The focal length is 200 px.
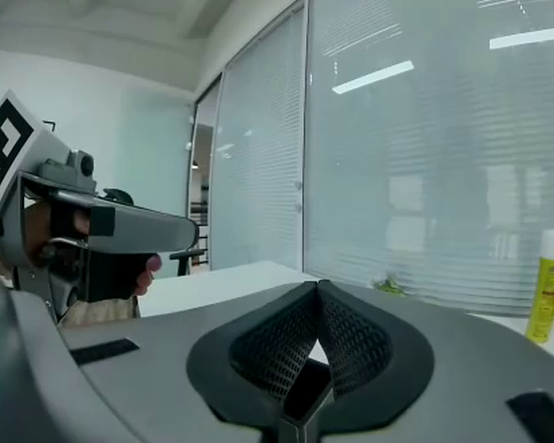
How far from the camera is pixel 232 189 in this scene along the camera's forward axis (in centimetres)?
138.6

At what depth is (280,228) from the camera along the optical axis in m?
0.988

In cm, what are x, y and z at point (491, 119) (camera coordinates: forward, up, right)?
(28.3, 23.6, 53.1)

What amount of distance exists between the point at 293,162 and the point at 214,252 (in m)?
1.099

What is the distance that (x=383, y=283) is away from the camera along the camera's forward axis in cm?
50.9

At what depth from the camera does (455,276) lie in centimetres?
41.8

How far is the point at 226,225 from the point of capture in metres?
1.468

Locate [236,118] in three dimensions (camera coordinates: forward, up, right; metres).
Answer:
(1.356, 0.722, -0.320)

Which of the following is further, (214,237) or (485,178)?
(214,237)

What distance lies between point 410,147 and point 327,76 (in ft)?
1.649

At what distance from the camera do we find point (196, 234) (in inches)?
6.32

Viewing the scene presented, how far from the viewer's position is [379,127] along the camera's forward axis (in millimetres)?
553

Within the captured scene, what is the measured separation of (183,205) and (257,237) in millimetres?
1590

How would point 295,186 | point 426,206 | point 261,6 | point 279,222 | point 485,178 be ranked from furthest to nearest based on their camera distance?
point 261,6
point 279,222
point 295,186
point 426,206
point 485,178

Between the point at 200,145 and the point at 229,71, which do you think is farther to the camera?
the point at 200,145

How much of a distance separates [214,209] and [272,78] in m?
1.061

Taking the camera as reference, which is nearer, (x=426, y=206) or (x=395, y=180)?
(x=426, y=206)

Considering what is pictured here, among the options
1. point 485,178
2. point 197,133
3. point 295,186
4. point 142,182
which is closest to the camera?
point 485,178

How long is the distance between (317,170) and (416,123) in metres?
0.420

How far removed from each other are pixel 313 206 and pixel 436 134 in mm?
528

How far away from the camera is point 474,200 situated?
359mm

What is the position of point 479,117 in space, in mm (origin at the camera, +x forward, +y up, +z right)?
(307, 252, 513)

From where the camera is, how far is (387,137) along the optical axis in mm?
535
